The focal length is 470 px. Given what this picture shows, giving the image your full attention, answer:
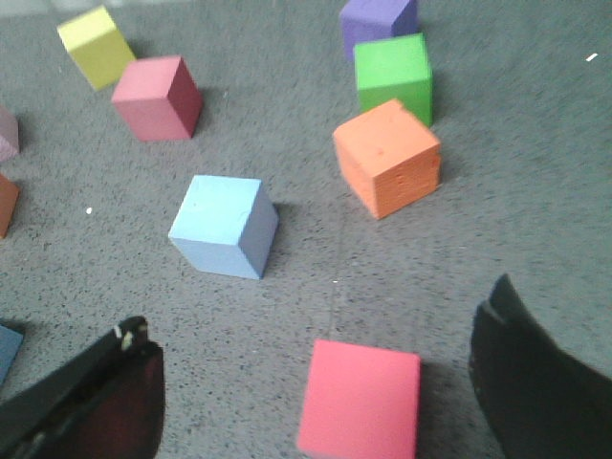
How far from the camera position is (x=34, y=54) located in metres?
0.651

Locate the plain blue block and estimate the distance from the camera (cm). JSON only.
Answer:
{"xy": [225, 227], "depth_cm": 35.3}

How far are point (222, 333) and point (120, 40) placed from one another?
37.5cm

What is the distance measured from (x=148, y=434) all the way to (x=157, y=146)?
1.402ft

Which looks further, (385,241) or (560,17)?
(560,17)

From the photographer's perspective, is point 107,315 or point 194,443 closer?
point 194,443

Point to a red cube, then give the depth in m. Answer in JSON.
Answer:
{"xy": [360, 400], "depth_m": 0.265}

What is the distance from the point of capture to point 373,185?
35.8 cm

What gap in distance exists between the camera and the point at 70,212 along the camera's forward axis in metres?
0.472

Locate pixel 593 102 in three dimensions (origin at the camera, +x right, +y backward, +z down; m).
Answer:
(0.257, -0.421, -0.102)

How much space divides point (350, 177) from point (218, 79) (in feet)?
0.753

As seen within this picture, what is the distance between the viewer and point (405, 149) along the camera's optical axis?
355 mm

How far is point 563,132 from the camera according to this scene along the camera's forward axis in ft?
1.344

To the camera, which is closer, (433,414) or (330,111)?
(433,414)

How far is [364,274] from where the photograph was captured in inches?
14.64

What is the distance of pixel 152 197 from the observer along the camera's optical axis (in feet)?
1.517

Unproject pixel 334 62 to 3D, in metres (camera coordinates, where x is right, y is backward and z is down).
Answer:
(0.035, -0.520, -0.171)

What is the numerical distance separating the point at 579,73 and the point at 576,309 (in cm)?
24.0

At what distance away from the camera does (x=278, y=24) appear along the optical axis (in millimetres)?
579
